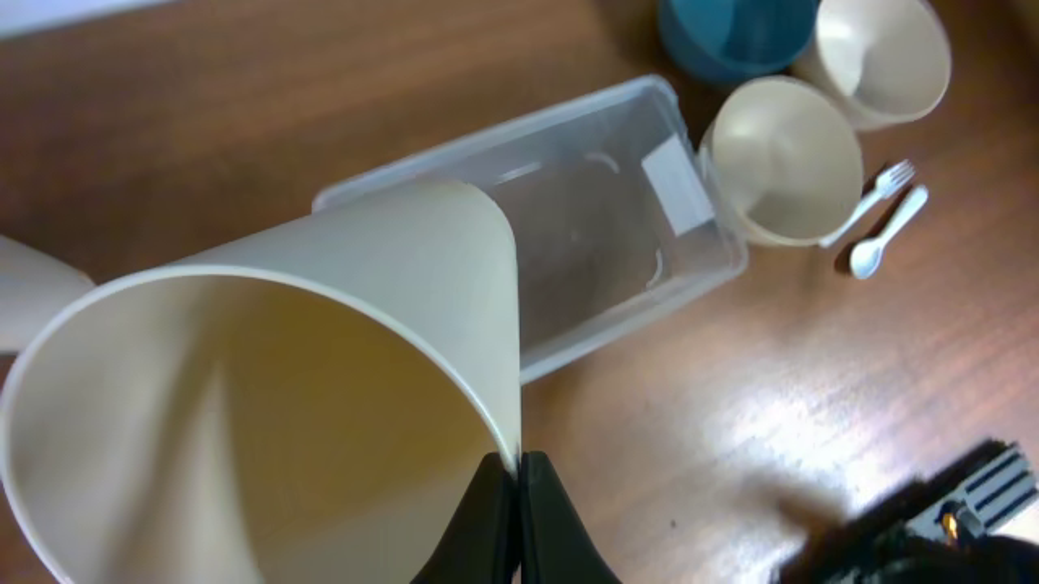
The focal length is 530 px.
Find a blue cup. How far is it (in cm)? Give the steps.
Pixel: (734, 39)
Edge pixels: (663, 42), (807, 42)
Apparent size = 807 - 663 = 144 px
Real size ≈ 15.1 cm
Distance = focal length × real size / apparent size = 530 × 15.1 / 144 = 55.6 cm
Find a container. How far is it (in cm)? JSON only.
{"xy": [582, 167], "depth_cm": 52.7}
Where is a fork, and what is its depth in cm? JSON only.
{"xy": [893, 179], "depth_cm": 60.4}
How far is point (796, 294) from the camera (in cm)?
56.0
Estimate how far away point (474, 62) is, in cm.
52.0
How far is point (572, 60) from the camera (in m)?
0.544
